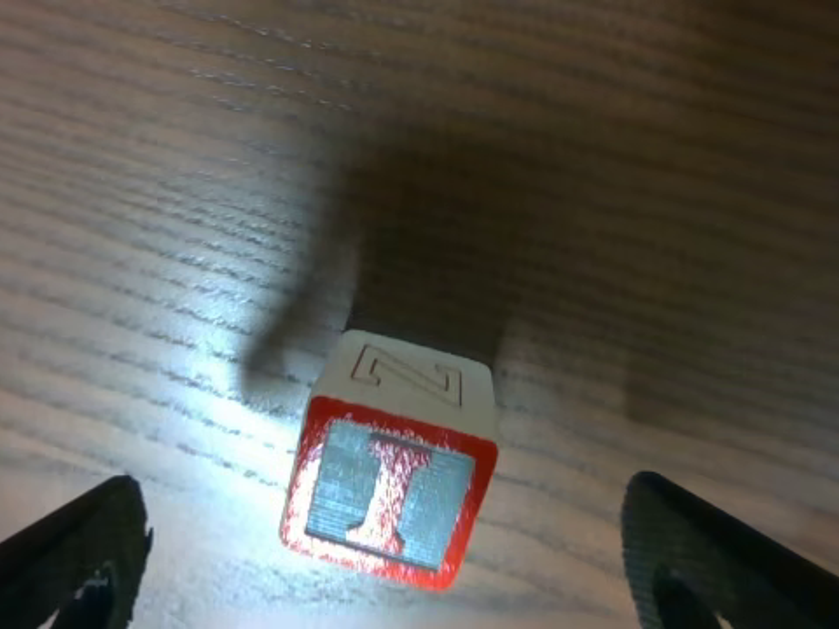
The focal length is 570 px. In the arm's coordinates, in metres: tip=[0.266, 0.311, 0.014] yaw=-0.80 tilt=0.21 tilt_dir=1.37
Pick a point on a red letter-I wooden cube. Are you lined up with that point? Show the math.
Red letter-I wooden cube: at (399, 448)
Going straight down, the gripper lands at: (374, 519)
Offset right in the picture ≈ 0.005 m
Offset up in the picture ≈ 0.016 m
Picture right, in the arm's axes = (cos(yaw), sin(yaw)) = (cos(-0.80), sin(-0.80)) = (0.697, -0.717)
Picture up, in the arm's axes = (-sin(yaw), cos(yaw)) = (0.717, 0.697)
Move = offset right × picture right + offset up × picture up = 0.005 × (0.697, -0.717) + 0.016 × (0.717, 0.697) = (0.015, 0.008) m
Target = tip + move = (0.266, 0.311) + (0.015, 0.008) = (0.281, 0.319) m
Length of the move = √(0.015² + 0.008²) = 0.017 m
Lined up (within 0.02 m)? 0.017 < 0.02, so yes
